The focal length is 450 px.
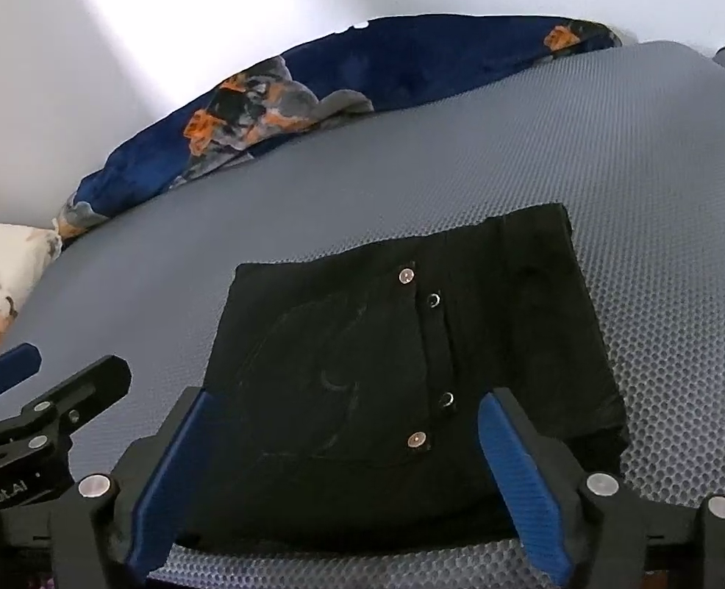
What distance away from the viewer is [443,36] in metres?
0.53

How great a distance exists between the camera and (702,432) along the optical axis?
0.18 meters

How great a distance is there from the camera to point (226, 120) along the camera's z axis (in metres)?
0.61

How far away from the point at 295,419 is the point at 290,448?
19 millimetres

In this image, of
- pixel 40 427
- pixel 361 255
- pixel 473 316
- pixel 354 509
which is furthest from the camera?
pixel 361 255

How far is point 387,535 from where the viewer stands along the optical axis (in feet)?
0.63

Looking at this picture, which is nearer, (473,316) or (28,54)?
(473,316)

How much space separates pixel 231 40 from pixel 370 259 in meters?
0.53

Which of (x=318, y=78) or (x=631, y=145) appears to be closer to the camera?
(x=631, y=145)

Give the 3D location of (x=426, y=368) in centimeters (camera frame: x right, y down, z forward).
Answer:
(3.4, 3.9, 23.9)

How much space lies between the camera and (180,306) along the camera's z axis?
0.44 metres

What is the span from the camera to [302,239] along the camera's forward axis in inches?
17.41

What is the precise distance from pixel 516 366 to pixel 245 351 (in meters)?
0.18

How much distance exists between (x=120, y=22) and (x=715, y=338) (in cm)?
86.1

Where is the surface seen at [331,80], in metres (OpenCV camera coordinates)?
(-0.040, -0.287, 0.559)

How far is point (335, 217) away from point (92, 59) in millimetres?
594

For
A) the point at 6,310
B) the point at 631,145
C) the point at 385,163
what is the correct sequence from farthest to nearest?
the point at 6,310, the point at 385,163, the point at 631,145

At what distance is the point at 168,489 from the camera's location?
0.08 meters

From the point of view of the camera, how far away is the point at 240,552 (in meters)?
0.22

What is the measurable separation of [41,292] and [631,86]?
0.95 metres

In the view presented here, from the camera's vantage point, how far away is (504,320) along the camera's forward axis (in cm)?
23.1

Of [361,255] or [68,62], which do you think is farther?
[68,62]

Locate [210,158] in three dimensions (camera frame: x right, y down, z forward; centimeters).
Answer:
(-23.6, -21.1, 65.4)
